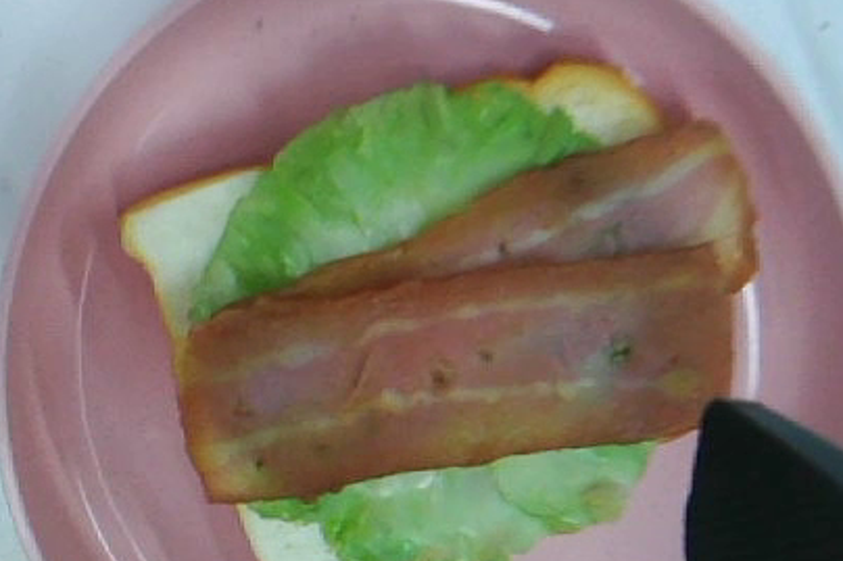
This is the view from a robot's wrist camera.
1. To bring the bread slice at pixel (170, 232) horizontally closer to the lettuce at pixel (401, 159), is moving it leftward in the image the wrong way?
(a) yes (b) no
(a) yes
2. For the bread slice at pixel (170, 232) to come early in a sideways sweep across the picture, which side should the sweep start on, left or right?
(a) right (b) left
(b) left
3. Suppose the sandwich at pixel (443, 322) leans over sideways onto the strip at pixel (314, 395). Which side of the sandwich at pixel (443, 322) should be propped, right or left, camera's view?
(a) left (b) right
(a) left
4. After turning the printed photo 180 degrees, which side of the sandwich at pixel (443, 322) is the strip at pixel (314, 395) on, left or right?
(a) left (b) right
(b) right
